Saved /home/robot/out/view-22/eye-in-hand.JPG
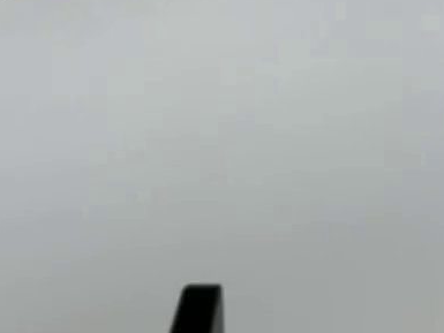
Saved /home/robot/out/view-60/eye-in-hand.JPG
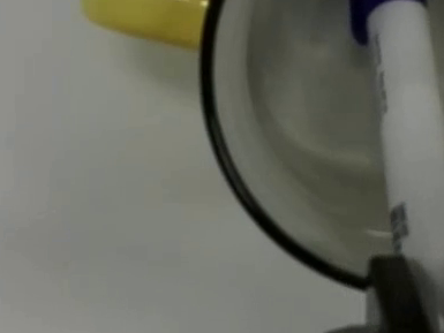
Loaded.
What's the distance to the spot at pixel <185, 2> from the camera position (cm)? 18.3
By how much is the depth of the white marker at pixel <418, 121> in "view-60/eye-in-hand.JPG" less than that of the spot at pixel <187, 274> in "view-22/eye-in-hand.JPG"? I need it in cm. 54.9
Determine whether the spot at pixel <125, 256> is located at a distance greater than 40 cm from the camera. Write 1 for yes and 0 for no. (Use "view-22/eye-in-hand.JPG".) 1
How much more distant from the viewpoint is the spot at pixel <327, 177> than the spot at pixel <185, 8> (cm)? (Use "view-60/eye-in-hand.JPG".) 5.3
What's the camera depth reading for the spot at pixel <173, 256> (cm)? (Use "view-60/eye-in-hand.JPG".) 26.9
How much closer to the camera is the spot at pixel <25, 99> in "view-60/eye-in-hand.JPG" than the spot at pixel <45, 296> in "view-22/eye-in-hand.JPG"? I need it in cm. 46.6
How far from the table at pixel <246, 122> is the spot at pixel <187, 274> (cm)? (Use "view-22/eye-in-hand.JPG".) 14.1
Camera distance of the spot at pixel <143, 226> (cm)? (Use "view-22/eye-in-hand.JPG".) 72.9
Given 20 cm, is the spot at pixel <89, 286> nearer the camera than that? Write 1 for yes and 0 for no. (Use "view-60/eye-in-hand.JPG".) 0
